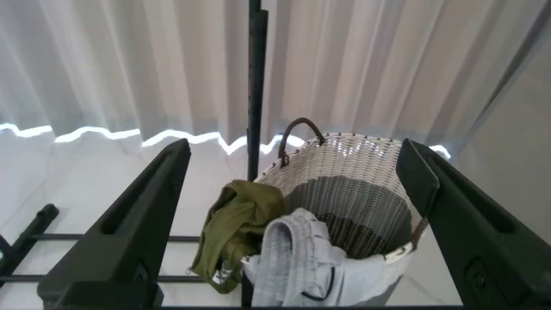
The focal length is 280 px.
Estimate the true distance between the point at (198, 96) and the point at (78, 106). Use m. 0.602 m
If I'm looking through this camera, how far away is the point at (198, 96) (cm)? 129.1 cm
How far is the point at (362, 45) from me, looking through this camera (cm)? 113.0 cm
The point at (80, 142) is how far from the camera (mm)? 1319 mm
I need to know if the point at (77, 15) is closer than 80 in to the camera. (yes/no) yes
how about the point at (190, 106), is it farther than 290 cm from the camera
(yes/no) no
